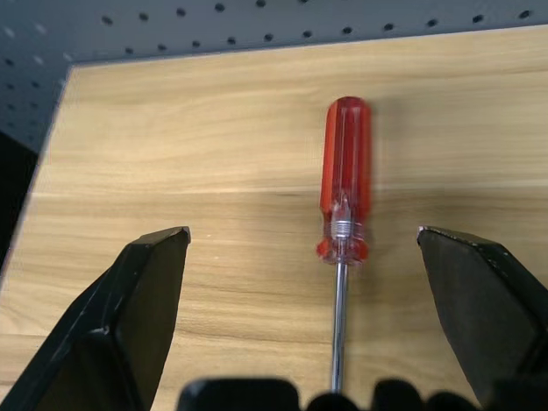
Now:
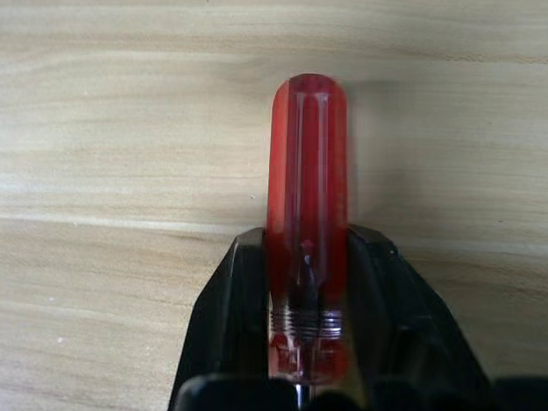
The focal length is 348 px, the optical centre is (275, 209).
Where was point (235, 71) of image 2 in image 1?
[305, 98]
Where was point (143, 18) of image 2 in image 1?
[245, 73]
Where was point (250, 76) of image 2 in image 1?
[315, 100]
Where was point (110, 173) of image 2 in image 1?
[235, 162]
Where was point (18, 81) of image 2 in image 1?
[173, 116]
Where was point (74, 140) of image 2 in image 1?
[211, 146]
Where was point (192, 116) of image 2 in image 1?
[282, 126]
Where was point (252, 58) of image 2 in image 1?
[315, 89]
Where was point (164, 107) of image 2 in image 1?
[264, 122]
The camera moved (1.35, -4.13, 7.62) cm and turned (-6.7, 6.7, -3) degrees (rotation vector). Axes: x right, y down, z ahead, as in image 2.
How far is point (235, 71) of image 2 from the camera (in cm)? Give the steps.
Same point in image 1: (305, 98)
Lens distortion: small
With the camera's turn undone = (305, 98) rotated by (6.7, -6.7, 3) degrees = (272, 53)
Shift in x = 272 − 235 = 37 px
Pixels from centre = 272 − 275 = -3 px
Depth = (focal length × move right − pixels from centre × move ahead) / shift = (348 × 1.35 − (-3) × 7.62) / 37 = (469.8 − (-22.86)) / 37 = 492.66 / 37 = 13.3 cm
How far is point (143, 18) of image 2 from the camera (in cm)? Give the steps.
Same point in image 1: (245, 73)
Lens distortion: small
With the camera's turn undone = (245, 73) rotated by (6.7, -6.7, 3) degrees = (209, 18)
Shift in x = 209 − 143 = 66 px
Pixels from centre = 209 − 275 = -66 px
Depth = (focal length × move right − pixels from centre × move ahead) / shift = (348 × 1.35 − (-66) × 7.62) / 66 = (469.8 − (-502.92)) / 66 = 972.72 / 66 = 14.7 cm
